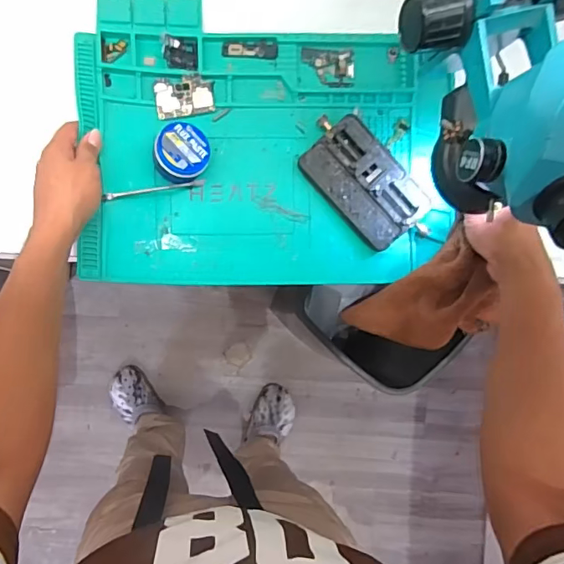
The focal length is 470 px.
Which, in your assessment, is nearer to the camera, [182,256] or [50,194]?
[50,194]

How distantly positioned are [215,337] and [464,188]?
945 millimetres

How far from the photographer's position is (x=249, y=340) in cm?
134.9

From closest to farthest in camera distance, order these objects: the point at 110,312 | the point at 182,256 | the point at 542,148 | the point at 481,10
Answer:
the point at 542,148 < the point at 481,10 < the point at 182,256 < the point at 110,312

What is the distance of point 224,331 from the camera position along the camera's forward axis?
133.4 centimetres

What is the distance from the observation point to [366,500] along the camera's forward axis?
137.6cm

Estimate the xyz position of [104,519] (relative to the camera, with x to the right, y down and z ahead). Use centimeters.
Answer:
(-24.1, 32.0, 57.9)

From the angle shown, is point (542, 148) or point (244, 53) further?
point (244, 53)

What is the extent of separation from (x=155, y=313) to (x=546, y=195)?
3.555 ft

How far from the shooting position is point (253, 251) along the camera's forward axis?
58.1 centimetres

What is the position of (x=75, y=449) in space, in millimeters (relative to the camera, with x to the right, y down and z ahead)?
(-588, 476, 1221)

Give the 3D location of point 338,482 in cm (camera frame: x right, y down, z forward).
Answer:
(15.0, 58.6, 137.3)

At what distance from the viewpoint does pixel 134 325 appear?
4.226ft

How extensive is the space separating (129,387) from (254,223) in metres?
0.82

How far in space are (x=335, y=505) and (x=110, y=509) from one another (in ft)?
3.04

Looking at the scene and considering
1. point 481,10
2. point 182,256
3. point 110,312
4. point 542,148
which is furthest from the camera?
point 110,312

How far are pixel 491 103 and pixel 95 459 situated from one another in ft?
4.07

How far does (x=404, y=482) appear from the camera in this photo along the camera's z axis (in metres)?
1.43

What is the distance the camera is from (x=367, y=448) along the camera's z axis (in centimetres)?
141.4

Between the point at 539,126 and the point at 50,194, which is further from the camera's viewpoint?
the point at 50,194

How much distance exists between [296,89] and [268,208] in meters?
0.14

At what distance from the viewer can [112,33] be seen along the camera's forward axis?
1.785 ft

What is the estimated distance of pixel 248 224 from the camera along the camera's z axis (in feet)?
1.91
